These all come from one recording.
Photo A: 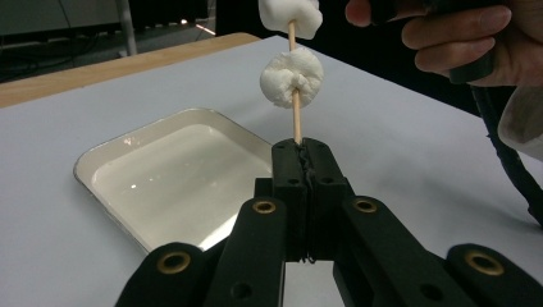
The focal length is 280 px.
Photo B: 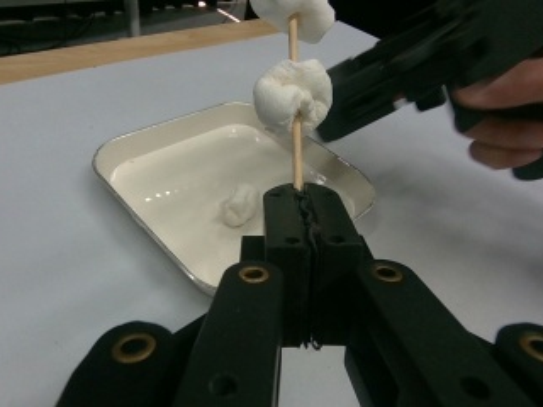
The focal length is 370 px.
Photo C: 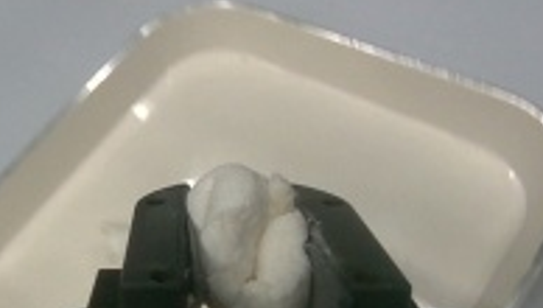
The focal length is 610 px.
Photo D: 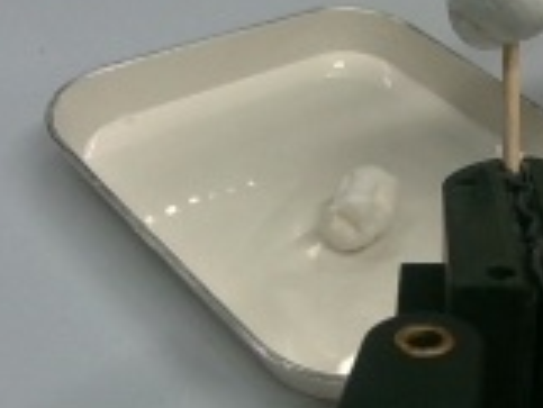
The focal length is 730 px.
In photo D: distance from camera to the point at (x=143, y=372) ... 7.7 inches.
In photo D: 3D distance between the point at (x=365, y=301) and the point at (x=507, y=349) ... 5.6 inches.
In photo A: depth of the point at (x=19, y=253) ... 7.3 inches.
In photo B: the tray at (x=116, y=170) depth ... 10.0 inches.
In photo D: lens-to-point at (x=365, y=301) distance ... 8.4 inches.
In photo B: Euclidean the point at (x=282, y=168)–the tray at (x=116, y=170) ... 4.8 inches.
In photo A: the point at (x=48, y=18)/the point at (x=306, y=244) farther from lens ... The point at (x=48, y=18).
